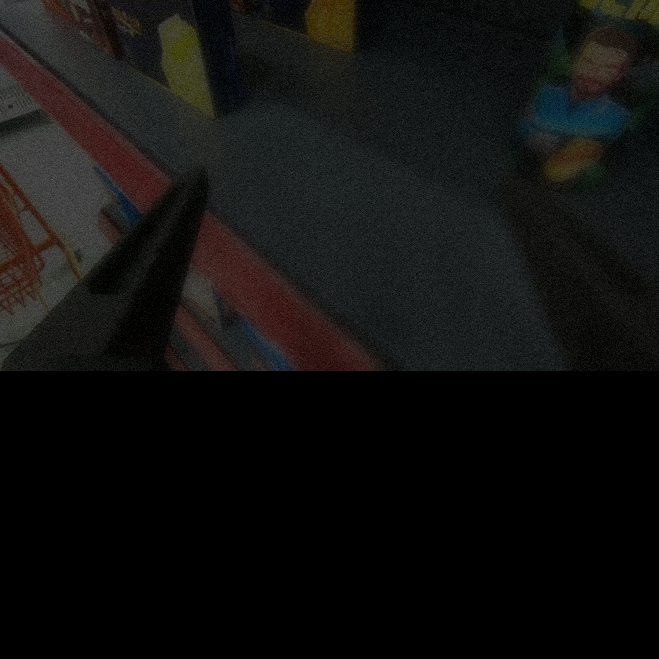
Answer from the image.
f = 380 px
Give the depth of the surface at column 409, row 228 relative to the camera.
26.9 centimeters
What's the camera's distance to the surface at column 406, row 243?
26.0 centimeters
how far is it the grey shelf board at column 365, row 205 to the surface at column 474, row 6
23.6 centimeters
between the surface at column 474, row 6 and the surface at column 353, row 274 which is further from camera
The surface at column 474, row 6
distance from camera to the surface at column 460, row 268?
24.7 centimeters
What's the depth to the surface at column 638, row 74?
23.3 centimeters
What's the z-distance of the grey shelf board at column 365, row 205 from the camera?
28.3 centimeters
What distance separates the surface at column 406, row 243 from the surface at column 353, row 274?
4.5 centimeters
